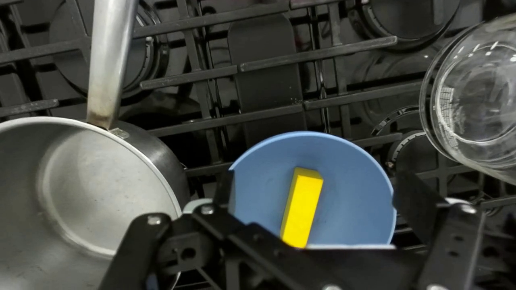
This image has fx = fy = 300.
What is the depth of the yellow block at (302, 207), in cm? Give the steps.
Physical size: about 3.0 cm
Edges: (286, 204), (315, 211)
Size in pixels = sqrt((315 - 286)^2 + (211 - 204)^2) = 30 px
Distance = focal length * physical size / size in pixels = 300 * 3.0 / 30 = 30.0 cm
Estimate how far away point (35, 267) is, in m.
0.293
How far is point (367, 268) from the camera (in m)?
0.087
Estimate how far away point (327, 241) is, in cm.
33.0
